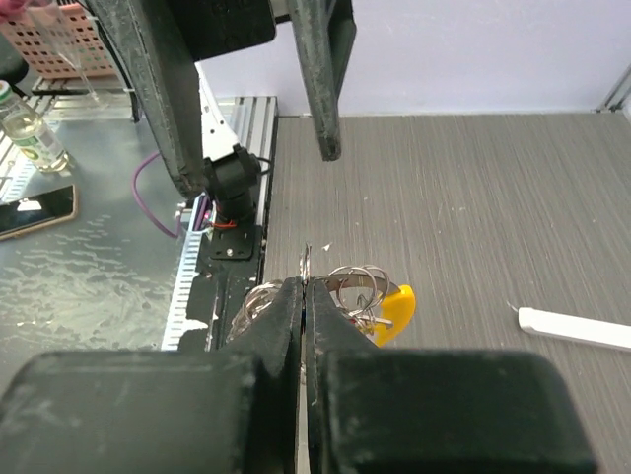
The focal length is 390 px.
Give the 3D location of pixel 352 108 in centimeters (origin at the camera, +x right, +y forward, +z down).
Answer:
(9.4, 86.4, -29.8)

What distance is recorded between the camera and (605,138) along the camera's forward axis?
29.09 inches

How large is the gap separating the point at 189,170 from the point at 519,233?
0.638m

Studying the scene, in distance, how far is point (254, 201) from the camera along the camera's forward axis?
26.61 inches

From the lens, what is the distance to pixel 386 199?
679 millimetres

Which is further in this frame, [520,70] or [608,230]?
[520,70]

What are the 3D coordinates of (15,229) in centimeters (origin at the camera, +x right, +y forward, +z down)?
(-50.9, 66.0, -2.0)

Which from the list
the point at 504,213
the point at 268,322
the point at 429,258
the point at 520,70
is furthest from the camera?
the point at 520,70

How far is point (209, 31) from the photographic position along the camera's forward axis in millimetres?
155

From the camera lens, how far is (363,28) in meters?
0.714

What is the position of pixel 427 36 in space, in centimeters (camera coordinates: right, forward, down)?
(22.0, 72.2, -38.5)

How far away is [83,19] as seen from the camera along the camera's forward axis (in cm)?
75.4

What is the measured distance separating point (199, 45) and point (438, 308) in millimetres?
501

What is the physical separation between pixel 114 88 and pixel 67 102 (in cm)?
11.1

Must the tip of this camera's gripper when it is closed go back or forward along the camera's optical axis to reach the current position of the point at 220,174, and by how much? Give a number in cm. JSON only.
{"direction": "forward", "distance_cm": 39.5}

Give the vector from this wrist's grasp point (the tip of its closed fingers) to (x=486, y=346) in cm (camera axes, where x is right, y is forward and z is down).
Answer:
(24.6, 38.3, 12.7)

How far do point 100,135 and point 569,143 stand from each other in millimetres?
939

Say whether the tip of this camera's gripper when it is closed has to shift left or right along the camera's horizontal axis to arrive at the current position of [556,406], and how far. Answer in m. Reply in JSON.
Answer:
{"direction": "right", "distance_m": 0.023}

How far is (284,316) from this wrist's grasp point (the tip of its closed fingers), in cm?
4.7

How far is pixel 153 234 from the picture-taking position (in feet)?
2.156

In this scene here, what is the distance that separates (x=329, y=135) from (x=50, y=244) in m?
0.701

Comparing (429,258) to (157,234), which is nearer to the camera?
(429,258)

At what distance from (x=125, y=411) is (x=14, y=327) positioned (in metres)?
0.700

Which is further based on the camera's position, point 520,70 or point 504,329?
point 520,70

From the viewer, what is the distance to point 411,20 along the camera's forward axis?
2.292 feet

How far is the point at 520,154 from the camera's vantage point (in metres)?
0.726

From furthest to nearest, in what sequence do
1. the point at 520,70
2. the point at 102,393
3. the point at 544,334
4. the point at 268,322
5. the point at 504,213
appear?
the point at 520,70 > the point at 504,213 > the point at 544,334 > the point at 268,322 > the point at 102,393
